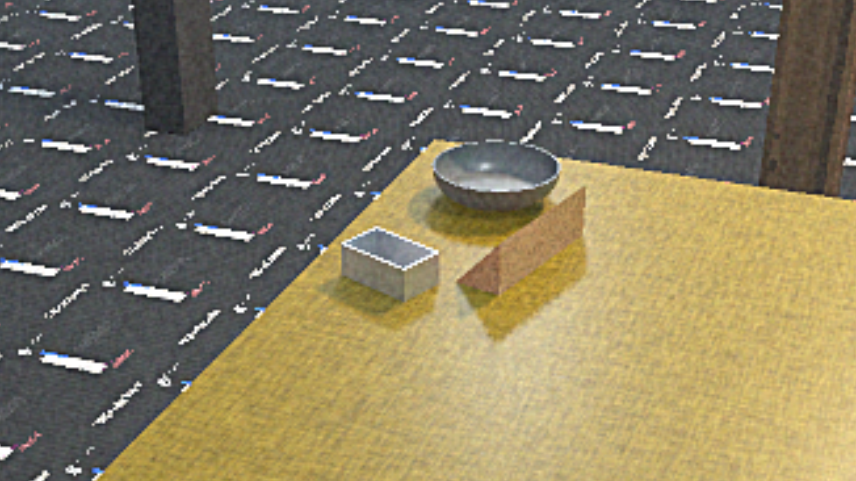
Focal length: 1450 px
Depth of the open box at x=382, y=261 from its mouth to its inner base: 1.0 inches
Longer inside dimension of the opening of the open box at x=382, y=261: 2.6 inches
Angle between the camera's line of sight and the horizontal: 26 degrees
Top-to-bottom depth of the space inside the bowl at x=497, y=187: 0.9 inches
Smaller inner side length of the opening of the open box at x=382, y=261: 1.5 inches
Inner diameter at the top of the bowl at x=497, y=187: 4.5 inches
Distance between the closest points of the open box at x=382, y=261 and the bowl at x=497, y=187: 4.1 inches
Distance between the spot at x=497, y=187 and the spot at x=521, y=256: 6.7 inches
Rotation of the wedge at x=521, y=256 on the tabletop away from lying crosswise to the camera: 56 degrees
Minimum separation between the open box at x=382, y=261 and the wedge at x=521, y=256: 0.5 inches
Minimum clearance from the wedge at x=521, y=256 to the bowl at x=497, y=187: 0.8 inches
